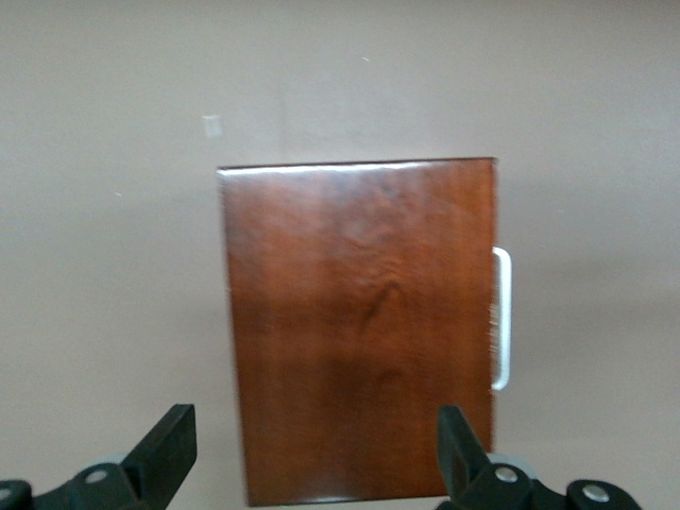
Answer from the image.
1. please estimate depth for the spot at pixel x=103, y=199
577 millimeters
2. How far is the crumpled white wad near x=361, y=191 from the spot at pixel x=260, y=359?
No crumpled white wad in view, so I can't say.
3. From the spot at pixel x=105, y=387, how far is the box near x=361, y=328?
450 millimeters
